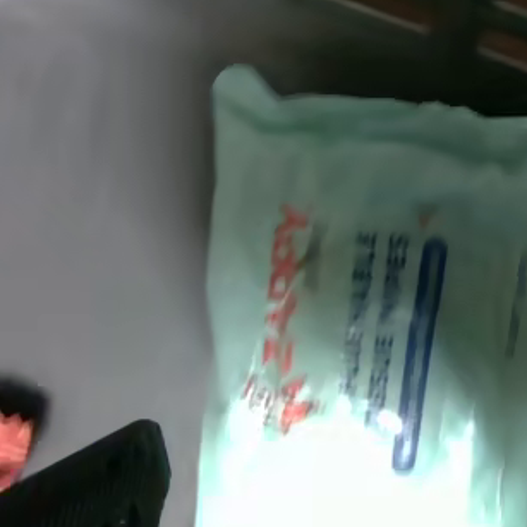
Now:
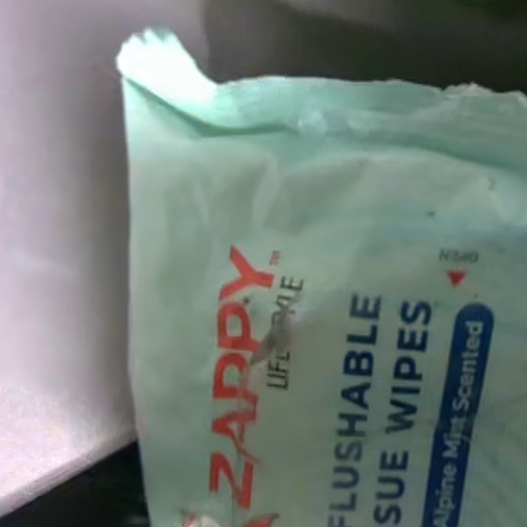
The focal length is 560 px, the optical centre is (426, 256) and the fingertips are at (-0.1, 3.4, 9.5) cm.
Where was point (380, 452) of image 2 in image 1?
[375, 336]
